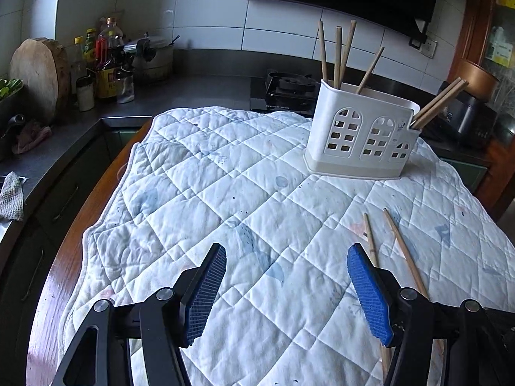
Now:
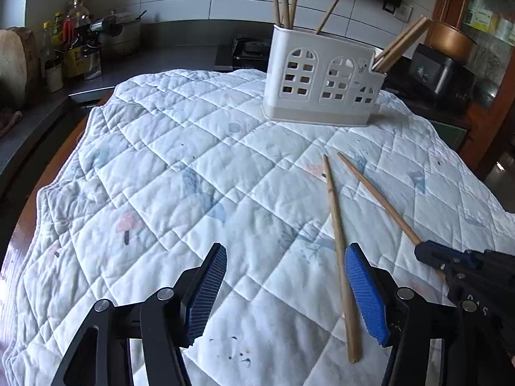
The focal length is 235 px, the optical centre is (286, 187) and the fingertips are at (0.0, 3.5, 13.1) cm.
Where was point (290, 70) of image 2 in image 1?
[336, 128]
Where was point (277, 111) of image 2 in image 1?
[320, 165]
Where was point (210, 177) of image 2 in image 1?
[266, 236]
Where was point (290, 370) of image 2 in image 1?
out of view
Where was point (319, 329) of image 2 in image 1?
[362, 371]
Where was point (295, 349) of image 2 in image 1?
out of view
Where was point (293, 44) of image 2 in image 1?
[341, 105]
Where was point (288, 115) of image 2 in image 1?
[330, 169]
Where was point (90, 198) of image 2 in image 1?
[143, 247]
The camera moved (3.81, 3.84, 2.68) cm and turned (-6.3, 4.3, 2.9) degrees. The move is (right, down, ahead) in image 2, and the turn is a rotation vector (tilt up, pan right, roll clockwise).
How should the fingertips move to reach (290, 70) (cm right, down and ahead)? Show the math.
Match in image 1: (336, 128)
Lens distortion: too large to triangulate
Depth ≈ 29.9 cm
Right of the camera ≈ 0.5 cm
Down from the camera ≈ -16.4 cm
From the fingertips = (right, down, depth) - fingertips = (0.5, -16.4, 29.9) - (0.0, 3.5, 13.1) = (0.5, -19.9, 16.8) cm
Is that point where the fingertips would close? no
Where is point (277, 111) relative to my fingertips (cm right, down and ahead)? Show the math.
Match in image 1: (320, 165)
Lens distortion: too large to triangulate
Depth ≈ 34.5 cm
Right of the camera ≈ -1.4 cm
Down from the camera ≈ -11.7 cm
From the fingertips = (right, down, depth) - fingertips = (-1.4, -11.7, 34.5) - (0.0, 3.5, 13.1) = (-1.4, -15.2, 21.4) cm
Is that point where the fingertips would close? no
